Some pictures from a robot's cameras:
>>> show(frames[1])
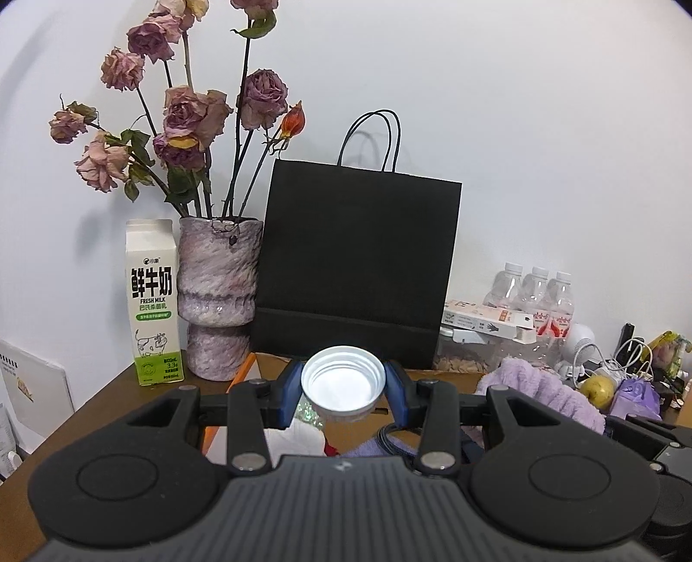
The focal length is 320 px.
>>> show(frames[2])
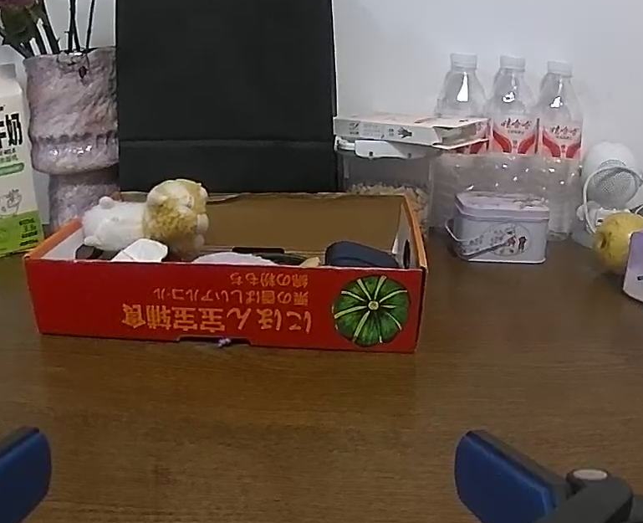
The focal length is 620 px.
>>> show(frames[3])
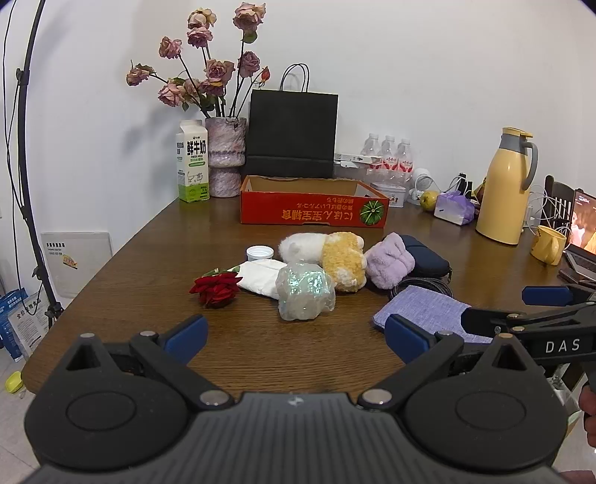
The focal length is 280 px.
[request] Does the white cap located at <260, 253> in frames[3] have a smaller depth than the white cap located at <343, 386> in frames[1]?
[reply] No
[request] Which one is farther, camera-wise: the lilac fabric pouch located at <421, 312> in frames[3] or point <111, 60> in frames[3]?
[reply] point <111, 60> in frames[3]
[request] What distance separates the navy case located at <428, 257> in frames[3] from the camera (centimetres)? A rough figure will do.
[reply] 41
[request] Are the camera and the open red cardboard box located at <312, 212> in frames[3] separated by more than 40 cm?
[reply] Yes
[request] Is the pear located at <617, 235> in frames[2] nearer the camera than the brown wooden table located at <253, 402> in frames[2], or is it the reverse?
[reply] brown wooden table
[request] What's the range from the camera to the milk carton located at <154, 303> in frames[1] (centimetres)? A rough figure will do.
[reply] 38
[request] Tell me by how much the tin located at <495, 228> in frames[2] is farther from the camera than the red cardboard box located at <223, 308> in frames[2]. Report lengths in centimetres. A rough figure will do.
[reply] 19
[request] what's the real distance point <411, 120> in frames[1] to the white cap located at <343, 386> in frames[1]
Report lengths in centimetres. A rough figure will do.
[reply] 49
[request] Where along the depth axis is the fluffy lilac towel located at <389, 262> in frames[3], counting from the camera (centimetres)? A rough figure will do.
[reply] 34
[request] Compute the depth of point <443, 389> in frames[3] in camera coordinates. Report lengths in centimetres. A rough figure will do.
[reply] 6
